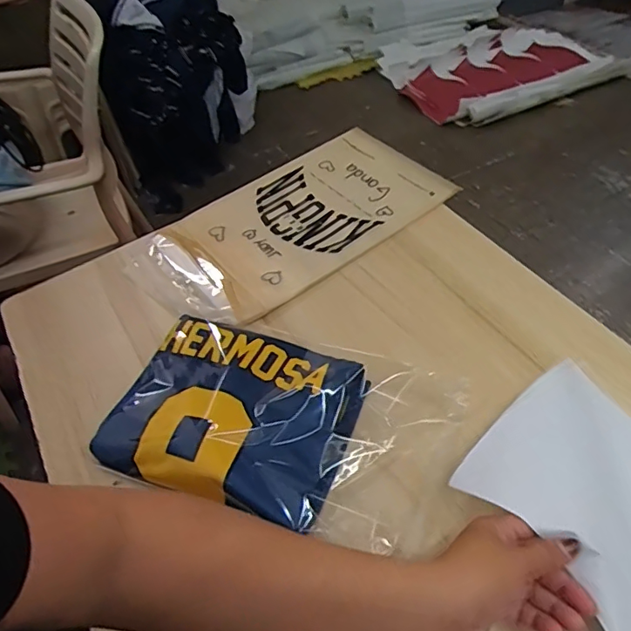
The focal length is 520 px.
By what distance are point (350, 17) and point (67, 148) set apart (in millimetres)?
1638

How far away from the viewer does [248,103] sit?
2112 mm

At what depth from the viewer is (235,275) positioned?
668 mm

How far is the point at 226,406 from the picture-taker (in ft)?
1.69

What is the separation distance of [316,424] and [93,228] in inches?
33.50

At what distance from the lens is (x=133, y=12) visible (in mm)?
1513

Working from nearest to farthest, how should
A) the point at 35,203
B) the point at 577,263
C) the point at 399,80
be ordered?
1. the point at 35,203
2. the point at 577,263
3. the point at 399,80

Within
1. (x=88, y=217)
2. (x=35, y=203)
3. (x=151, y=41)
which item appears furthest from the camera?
(x=151, y=41)

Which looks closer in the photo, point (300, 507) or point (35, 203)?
point (300, 507)

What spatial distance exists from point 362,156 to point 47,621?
70.8 cm

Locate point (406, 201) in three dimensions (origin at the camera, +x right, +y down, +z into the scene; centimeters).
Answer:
(13.1, -16.4, 74.7)

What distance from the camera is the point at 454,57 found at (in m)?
2.50

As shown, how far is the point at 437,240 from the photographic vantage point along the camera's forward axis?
70.2cm

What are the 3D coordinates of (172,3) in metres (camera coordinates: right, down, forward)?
(-0.447, -0.971, 1.618)

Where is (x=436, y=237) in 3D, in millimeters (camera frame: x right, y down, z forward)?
(164, -106, 704)

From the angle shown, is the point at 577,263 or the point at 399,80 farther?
the point at 399,80

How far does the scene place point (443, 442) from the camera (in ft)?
1.69

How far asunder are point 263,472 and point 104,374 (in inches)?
10.94

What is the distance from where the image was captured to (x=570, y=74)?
2.38m

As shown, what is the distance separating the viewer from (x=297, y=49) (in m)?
2.48

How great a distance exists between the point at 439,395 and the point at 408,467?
0.08 metres

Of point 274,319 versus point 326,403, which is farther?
point 274,319

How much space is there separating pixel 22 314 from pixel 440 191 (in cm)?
59.6
